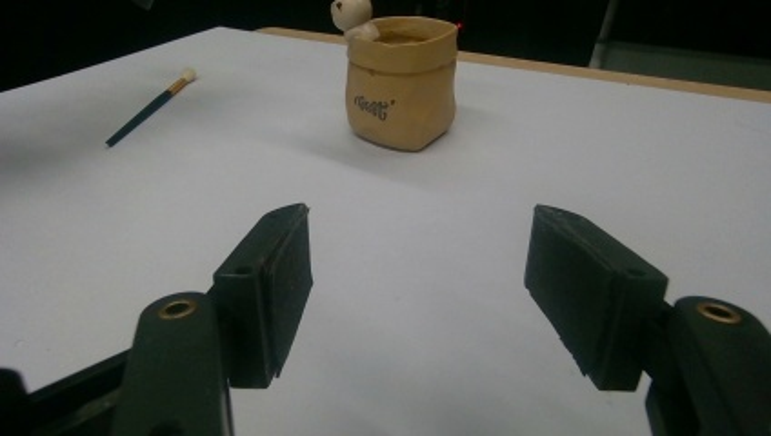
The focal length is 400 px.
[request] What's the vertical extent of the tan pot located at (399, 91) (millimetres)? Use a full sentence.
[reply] In this pose, the height of the tan pot located at (399, 91) is 76 mm.
